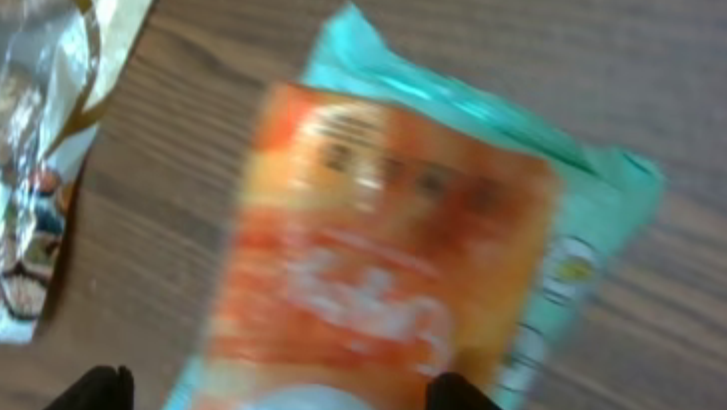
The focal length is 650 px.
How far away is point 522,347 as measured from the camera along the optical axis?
0.417 feet

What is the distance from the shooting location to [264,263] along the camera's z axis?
0.383 ft

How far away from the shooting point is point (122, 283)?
0.880 ft

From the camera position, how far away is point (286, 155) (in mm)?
115

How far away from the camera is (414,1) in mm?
245

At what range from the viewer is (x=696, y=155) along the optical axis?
22.7 cm

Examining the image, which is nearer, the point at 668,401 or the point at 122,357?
the point at 668,401

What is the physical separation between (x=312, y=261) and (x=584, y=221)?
0.169 ft

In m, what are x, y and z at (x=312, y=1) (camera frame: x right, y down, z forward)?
(-0.021, -0.081, 0.253)

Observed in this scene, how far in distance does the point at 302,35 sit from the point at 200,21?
0.046m

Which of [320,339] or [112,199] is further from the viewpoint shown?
[112,199]

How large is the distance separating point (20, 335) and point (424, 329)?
21.7cm

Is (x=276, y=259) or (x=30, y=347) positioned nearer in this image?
(x=276, y=259)

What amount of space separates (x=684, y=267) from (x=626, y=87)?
62 mm

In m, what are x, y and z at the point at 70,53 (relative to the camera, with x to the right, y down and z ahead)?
(-0.123, -0.064, 0.257)

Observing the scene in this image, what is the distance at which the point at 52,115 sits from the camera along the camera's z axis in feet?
0.840

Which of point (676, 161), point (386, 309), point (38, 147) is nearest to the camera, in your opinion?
point (386, 309)

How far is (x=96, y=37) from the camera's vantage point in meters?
0.258

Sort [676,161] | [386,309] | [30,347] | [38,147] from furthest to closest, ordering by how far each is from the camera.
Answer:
[30,347] > [38,147] > [676,161] > [386,309]

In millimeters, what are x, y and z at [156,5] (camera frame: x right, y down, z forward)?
(-89, -86, 266)

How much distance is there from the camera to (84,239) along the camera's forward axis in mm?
272

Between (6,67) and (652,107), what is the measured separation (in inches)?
9.78

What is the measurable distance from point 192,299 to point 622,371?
0.522 ft
